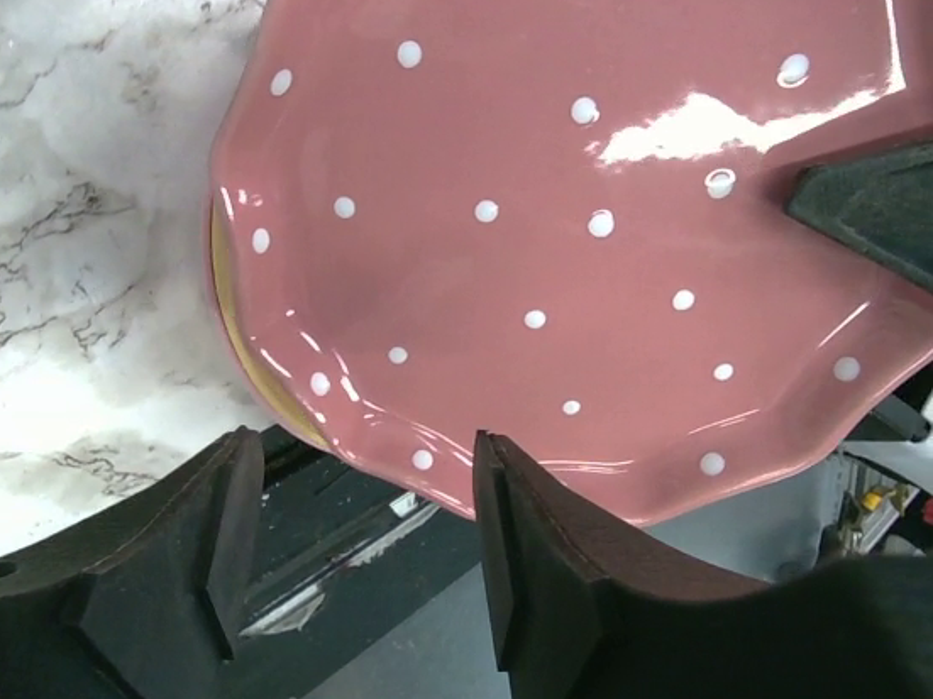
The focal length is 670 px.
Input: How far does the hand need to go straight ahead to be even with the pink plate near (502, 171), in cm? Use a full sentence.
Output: The forward offset of the pink plate from the gripper's fingertips along the approach axis is 6.9 cm.
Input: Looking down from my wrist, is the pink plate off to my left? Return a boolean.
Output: False
